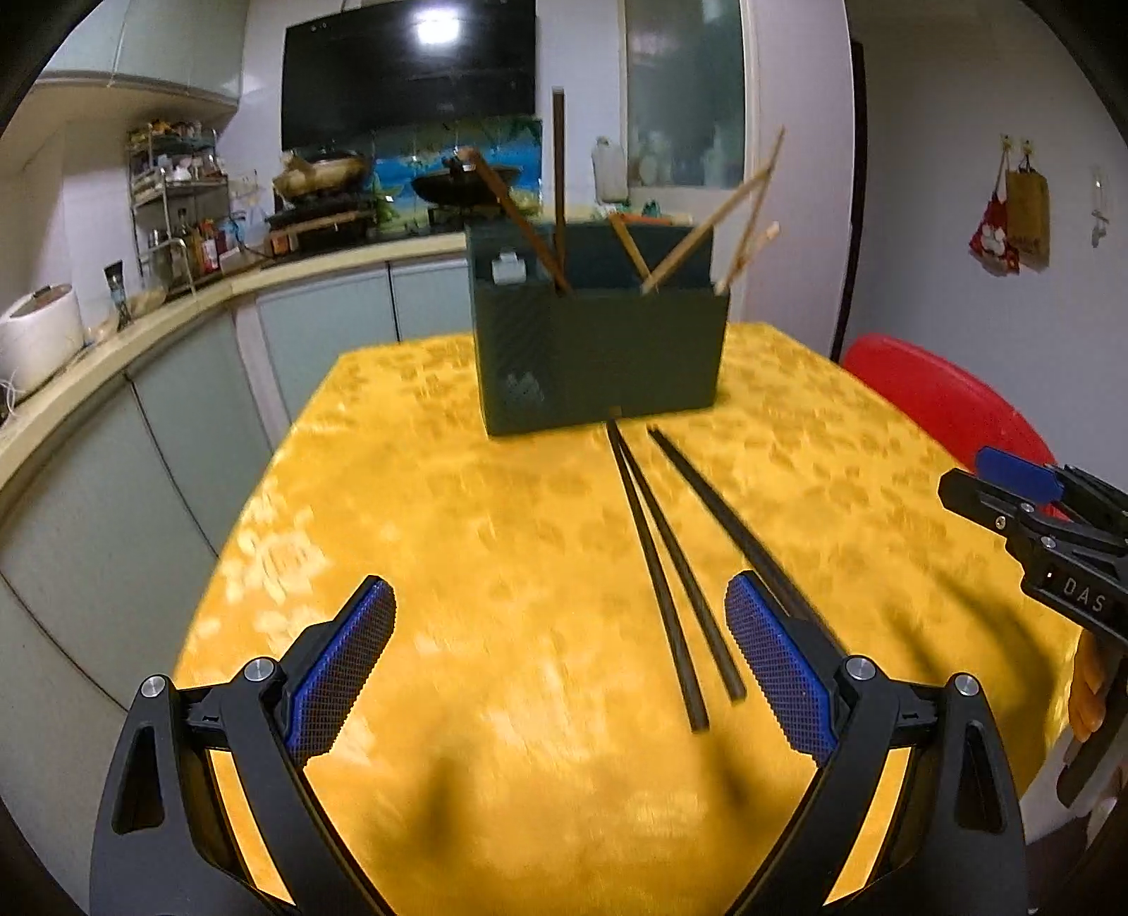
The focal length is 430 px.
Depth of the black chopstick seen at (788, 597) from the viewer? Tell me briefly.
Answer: About 8.1 inches from the camera.
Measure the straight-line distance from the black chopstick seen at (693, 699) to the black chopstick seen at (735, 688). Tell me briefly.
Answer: Approximately 0.8 inches.
